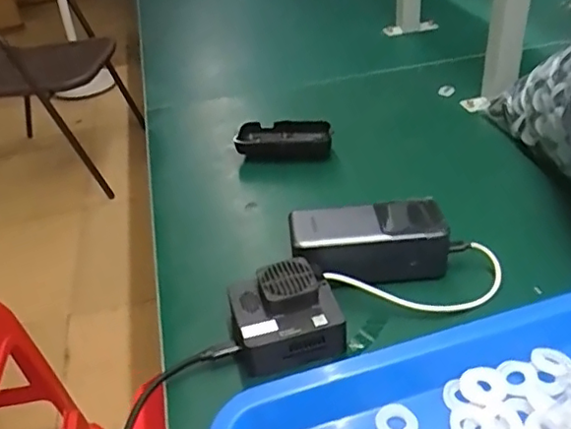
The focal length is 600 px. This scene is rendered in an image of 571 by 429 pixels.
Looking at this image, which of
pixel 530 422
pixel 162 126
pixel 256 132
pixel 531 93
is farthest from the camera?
pixel 162 126

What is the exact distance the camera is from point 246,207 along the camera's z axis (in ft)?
2.047

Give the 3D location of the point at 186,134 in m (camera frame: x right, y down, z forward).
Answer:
(-0.131, -0.106, 0.788)

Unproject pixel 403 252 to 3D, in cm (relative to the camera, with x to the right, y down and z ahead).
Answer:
(9.7, 3.1, 49.1)

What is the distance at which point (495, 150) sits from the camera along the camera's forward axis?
0.696m

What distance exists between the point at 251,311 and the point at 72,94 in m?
2.295

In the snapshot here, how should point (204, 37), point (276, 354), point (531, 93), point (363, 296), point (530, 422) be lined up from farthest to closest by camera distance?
point (204, 37) > point (531, 93) > point (363, 296) > point (276, 354) > point (530, 422)

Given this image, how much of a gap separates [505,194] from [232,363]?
1.236 ft

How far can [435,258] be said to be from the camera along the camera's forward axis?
1.640ft

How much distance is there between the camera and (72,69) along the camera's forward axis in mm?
2104

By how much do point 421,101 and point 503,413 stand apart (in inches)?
19.38

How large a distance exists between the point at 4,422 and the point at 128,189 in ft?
3.179

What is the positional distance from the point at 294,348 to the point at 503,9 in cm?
48.7

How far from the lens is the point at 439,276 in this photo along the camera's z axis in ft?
1.686

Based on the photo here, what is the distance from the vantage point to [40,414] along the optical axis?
123.9cm

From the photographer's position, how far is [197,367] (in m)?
0.444

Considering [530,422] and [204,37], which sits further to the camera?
[204,37]

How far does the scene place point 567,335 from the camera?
418 mm

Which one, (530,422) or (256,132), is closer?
(530,422)

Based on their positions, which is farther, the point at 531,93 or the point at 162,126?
the point at 162,126

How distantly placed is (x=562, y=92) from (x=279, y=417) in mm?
393

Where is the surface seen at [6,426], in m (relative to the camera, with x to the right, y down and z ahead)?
(-0.569, 0.433, 1.218)

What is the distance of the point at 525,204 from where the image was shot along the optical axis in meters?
0.656
